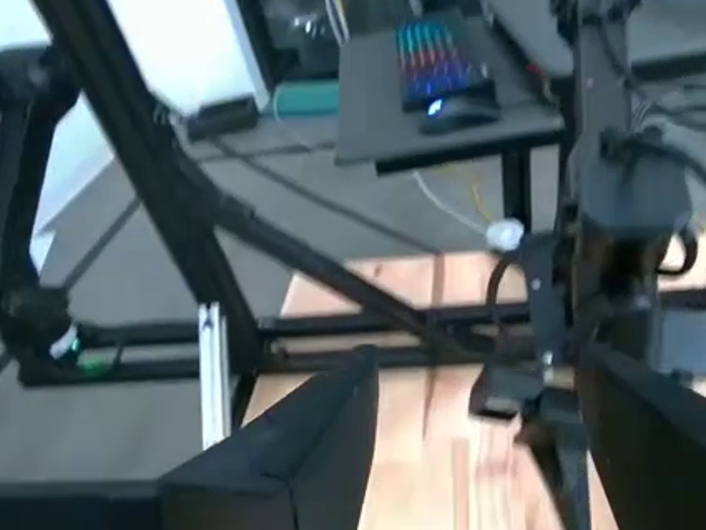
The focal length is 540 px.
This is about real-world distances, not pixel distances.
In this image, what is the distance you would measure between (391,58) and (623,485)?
1246 millimetres

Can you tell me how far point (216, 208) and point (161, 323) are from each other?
0.276 m

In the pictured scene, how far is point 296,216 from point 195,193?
2.055 metres

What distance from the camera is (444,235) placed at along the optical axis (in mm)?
2125

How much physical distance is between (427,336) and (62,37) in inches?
14.92

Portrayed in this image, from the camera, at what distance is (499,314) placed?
22.55 inches

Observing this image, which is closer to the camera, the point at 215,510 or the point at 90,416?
the point at 215,510

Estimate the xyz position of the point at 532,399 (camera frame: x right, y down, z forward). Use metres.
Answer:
(0.101, 0.076, 0.291)

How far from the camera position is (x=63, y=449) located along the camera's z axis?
5.758 ft

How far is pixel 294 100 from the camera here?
3.572 meters

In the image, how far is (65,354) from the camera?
66.0 cm

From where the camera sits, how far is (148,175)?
0.440m

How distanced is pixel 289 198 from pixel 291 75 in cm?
151.0

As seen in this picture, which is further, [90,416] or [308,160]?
[308,160]

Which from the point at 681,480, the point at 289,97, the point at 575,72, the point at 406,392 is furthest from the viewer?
the point at 289,97

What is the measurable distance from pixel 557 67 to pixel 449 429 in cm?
59.6

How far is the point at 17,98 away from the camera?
23.95 inches

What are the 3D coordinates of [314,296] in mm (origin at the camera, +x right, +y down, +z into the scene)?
(-45, 39, 679)

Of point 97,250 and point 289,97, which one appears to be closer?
point 97,250

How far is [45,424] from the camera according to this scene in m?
1.864

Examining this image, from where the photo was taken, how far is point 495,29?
1157mm

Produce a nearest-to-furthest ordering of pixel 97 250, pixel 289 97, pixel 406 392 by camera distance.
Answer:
pixel 406 392, pixel 97 250, pixel 289 97

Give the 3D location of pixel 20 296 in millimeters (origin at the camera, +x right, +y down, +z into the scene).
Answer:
(-334, 33, 592)
